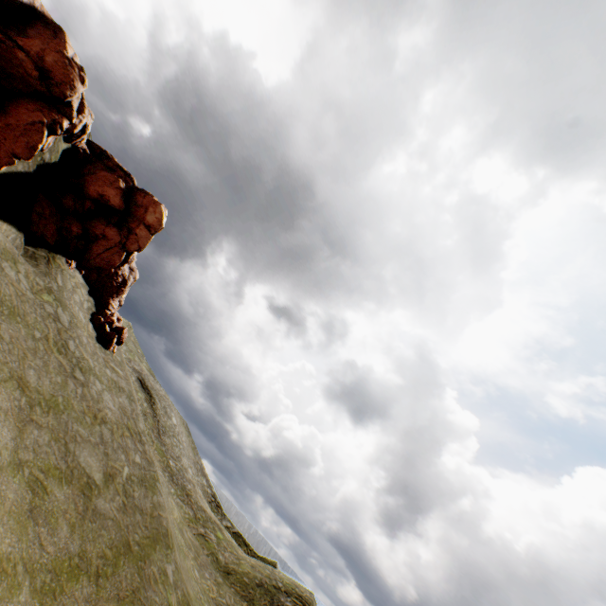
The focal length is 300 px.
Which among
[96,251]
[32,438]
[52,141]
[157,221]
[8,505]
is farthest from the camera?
[157,221]

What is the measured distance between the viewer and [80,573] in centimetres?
1074

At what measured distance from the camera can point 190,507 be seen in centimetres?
3256

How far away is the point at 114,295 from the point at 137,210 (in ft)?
23.7

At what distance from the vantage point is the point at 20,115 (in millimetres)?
14367

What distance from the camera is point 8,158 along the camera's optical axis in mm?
14672

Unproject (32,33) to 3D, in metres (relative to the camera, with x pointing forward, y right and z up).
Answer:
(14.44, -12.88, 12.84)

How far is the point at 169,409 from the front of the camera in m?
46.5

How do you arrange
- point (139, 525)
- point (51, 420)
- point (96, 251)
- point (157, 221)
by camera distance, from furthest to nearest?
point (157, 221) → point (96, 251) → point (139, 525) → point (51, 420)

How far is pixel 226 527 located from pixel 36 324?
53558 mm

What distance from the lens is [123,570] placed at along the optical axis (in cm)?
1286

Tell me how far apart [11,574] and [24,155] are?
1721 cm

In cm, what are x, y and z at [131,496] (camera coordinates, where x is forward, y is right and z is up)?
(1592, -903, -1018)

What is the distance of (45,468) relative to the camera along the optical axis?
11.4m

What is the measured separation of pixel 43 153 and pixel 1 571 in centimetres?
1994

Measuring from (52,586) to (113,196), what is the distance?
22.1m

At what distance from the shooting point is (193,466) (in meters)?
51.7

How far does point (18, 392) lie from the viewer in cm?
1148

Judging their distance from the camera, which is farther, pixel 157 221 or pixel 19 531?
pixel 157 221

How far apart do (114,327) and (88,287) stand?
349 cm

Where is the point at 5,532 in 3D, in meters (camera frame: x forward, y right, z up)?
(8.27, -8.12, -6.26)

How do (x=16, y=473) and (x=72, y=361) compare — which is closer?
(x=16, y=473)
